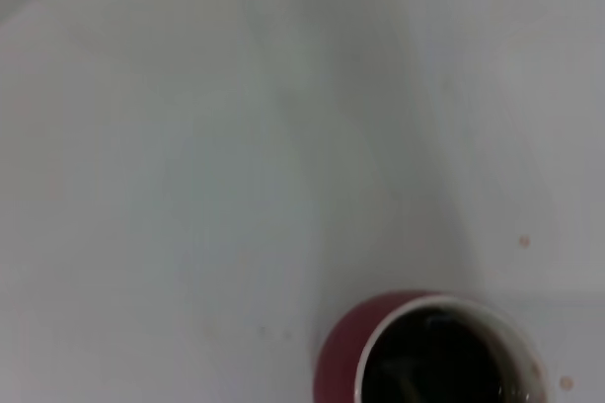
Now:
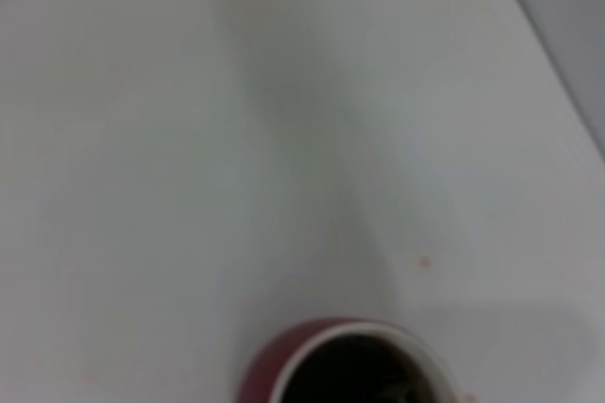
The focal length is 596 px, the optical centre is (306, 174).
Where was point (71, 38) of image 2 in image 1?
[182, 2]
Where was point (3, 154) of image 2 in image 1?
[120, 111]
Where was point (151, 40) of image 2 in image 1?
[257, 5]
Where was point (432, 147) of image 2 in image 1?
[533, 120]
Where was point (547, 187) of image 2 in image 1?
out of view
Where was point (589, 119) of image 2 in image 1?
out of view
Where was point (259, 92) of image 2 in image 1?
[359, 59]
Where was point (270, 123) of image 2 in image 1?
[370, 91]
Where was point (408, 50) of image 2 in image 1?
[511, 21]
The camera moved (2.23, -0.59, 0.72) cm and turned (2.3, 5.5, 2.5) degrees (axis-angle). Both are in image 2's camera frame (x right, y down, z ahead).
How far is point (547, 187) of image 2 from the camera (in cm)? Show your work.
Match in image 1: out of view, so can't triangulate
Estimated depth: about 37.2 cm
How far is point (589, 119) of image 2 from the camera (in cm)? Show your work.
Match in image 1: out of view, so can't triangulate
Estimated depth: about 38.3 cm
